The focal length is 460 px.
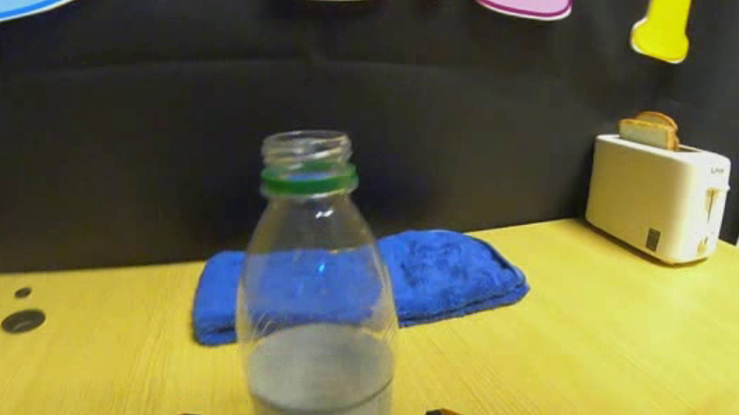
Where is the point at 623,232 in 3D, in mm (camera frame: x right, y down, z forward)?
(379, 39, 597)

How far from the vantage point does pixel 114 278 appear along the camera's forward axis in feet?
1.483

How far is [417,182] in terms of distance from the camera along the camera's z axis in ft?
1.746

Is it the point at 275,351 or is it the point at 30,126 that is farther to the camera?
the point at 30,126

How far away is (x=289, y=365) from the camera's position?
14.7 centimetres

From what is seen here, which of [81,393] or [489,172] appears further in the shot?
[489,172]

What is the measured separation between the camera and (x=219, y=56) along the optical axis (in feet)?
1.255

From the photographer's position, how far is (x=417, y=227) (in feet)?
1.859

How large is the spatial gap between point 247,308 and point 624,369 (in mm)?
348

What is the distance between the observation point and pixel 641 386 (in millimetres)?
304

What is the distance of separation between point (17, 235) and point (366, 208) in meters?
0.413

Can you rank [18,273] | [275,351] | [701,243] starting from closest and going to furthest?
[275,351], [18,273], [701,243]

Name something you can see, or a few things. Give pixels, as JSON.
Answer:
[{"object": "water bottle", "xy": [317, 336]}]

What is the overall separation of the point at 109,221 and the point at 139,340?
0.160 m

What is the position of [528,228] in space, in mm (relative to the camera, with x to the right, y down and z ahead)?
(239, 34, 650)

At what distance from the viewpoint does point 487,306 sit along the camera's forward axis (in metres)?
0.439

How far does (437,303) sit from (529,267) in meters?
0.172

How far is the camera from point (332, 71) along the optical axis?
0.429 metres
